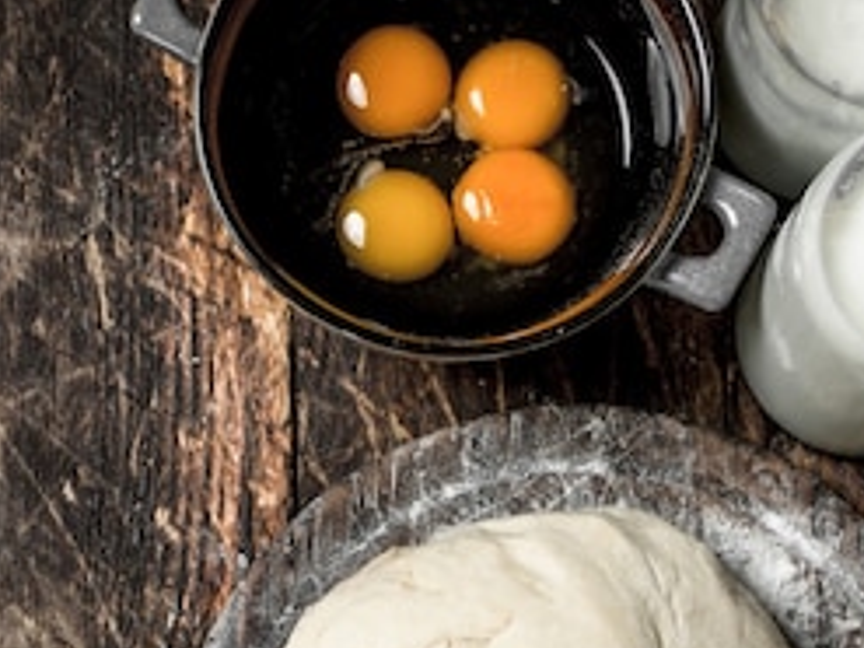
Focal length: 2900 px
I want to know how far the pan handle near (729, 253) is from the camera. (in mm) Return JSON.
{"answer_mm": 975}
I want to know how far pixel (418, 78) is from the camera. (in mm) Return JSON.
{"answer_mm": 1030}
I want to know how far pixel (848, 642) is from the camera. (in mm) Return JSON.
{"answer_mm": 1037}
I want to know how far pixel (166, 359) is from the camera. (in mm) Return JSON.
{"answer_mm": 1068}
I want to know how far pixel (40, 600) is from the camera. (in mm) Return JSON.
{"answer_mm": 1062}
